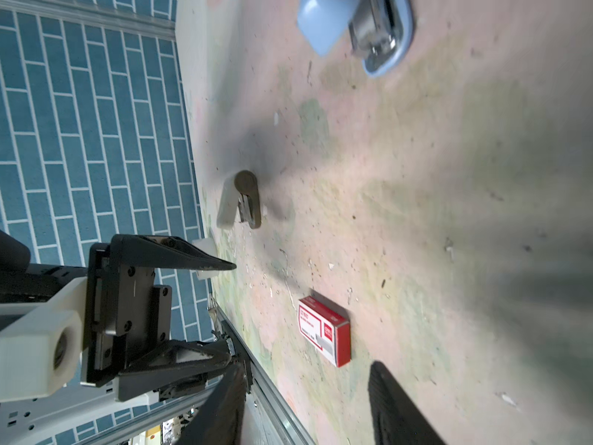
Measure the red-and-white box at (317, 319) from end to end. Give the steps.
Actual size ≈ 5.4 cm
Endpoints: (298, 301), (350, 352)
Size in pixels = √((350 − 298)² + (352 − 301)²) = 73 px
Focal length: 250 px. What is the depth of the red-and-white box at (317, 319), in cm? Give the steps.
Distance = focal length × actual size / size in pixels = 250 × 5.4 / 73 = 18.5 cm
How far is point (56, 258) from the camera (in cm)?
62.1
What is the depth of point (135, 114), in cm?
69.5
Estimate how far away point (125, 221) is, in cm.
69.0
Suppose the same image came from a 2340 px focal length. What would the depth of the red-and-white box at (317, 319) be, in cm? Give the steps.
Distance = focal length × actual size / size in pixels = 2340 × 5.4 / 73 = 173.1 cm
